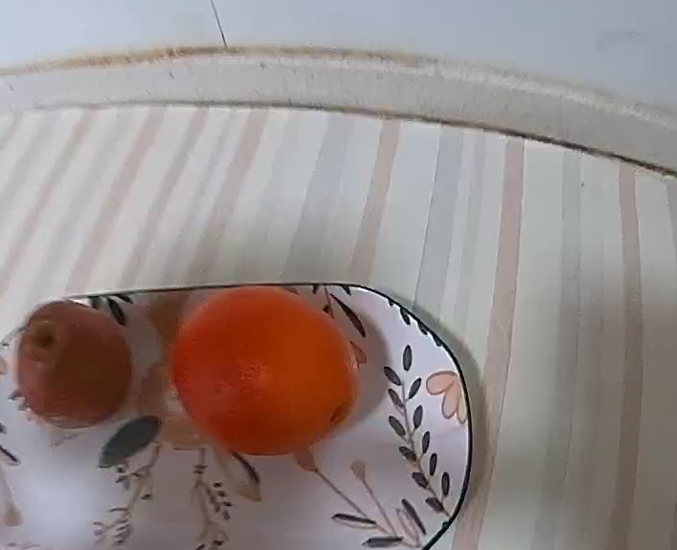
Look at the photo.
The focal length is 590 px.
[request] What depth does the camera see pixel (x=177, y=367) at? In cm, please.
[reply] Around 25.1 cm
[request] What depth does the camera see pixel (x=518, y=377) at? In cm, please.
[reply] Around 30.7 cm
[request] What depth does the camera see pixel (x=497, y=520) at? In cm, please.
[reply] Around 26.8 cm
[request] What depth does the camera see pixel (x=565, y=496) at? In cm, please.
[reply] Around 27.2 cm
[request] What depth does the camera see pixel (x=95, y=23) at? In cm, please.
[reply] Around 38.6 cm
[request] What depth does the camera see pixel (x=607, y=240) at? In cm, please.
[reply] Around 35.1 cm
